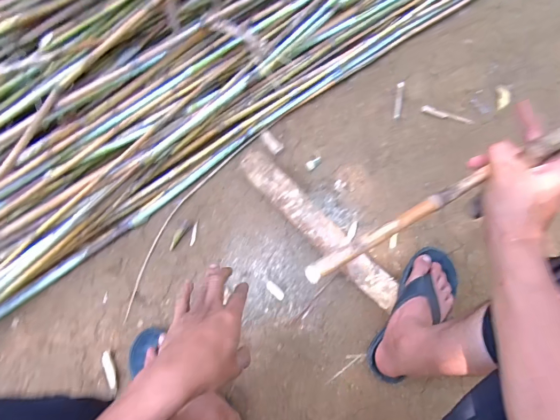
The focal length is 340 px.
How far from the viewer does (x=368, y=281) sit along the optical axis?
708mm

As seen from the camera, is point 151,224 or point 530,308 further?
point 151,224

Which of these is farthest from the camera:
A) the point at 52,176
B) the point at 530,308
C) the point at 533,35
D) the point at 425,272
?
the point at 533,35

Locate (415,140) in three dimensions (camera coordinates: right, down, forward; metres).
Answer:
(0.347, -0.177, 0.876)

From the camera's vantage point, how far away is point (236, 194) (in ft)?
2.702

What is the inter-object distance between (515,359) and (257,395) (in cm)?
52.5

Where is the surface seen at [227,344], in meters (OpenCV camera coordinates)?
(-0.054, 0.137, 0.348)

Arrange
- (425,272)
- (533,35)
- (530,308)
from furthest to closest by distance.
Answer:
1. (533,35)
2. (425,272)
3. (530,308)

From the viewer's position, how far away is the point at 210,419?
566 millimetres

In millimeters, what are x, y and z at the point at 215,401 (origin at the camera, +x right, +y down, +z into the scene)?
(-112, 332, 593)

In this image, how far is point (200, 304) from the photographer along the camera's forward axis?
39.2 centimetres

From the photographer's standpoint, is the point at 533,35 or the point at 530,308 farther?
the point at 533,35

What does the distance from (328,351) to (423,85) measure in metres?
0.733

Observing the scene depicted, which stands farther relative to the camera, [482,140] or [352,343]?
[482,140]

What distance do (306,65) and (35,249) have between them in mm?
751

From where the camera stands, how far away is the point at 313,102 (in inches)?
35.83

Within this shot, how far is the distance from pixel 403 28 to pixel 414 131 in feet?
1.033

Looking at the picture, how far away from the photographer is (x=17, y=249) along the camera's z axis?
0.716 m

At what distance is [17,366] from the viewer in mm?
709

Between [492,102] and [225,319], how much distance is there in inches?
36.49

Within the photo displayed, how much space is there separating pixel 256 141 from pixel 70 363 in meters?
0.652

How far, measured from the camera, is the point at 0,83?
2.369 ft

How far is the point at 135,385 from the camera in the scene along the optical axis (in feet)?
0.979
